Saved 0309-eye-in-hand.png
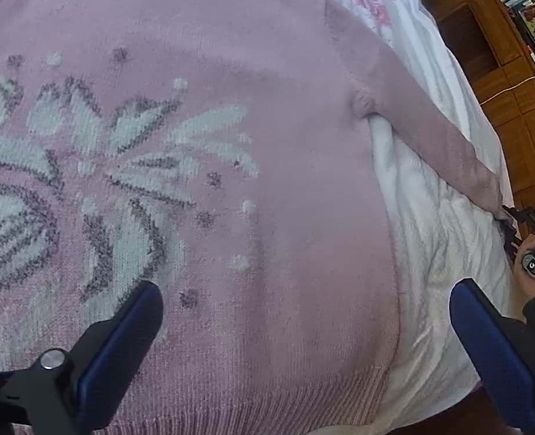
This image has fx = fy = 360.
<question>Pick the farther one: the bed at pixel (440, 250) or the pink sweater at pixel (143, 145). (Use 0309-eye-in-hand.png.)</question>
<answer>the bed</answer>
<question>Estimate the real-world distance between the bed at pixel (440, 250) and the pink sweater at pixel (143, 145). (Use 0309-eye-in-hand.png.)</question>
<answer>0.390 m</answer>
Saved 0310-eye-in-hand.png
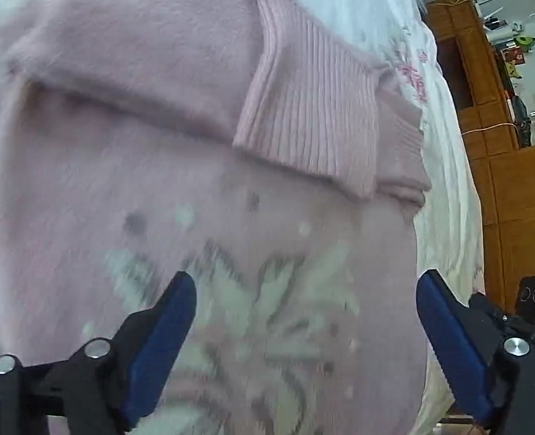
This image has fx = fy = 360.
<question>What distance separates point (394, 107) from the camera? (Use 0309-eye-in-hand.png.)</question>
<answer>0.445 m</answer>
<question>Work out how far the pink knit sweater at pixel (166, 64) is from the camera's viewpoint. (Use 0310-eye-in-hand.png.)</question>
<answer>0.187 m</answer>
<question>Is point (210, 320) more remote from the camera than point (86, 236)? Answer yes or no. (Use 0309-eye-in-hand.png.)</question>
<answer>yes</answer>
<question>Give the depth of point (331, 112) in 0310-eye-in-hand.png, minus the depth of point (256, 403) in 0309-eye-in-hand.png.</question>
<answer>0.064 m</answer>
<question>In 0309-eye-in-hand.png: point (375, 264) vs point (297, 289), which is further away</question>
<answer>point (375, 264)</answer>
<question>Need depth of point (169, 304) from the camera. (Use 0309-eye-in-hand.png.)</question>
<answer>0.221 m</answer>
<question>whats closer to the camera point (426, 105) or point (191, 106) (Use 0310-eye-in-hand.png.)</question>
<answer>point (191, 106)</answer>
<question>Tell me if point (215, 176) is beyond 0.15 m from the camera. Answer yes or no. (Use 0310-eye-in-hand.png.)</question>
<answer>yes</answer>
